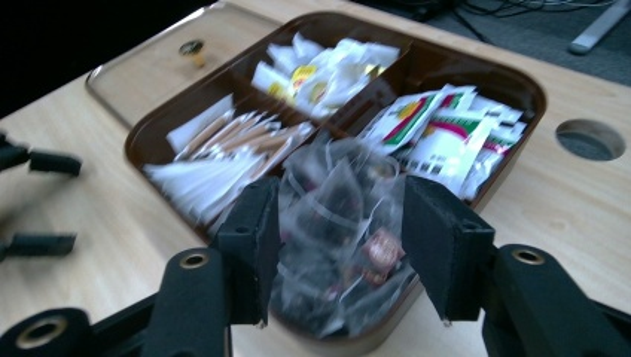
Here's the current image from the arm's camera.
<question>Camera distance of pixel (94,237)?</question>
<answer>287 millimeters.</answer>
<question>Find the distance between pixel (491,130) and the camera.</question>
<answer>228 millimeters.</answer>
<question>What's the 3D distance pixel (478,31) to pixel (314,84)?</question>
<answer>1506 millimeters.</answer>
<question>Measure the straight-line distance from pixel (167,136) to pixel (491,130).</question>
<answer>264 millimeters.</answer>
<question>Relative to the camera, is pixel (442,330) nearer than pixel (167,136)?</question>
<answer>Yes.</answer>
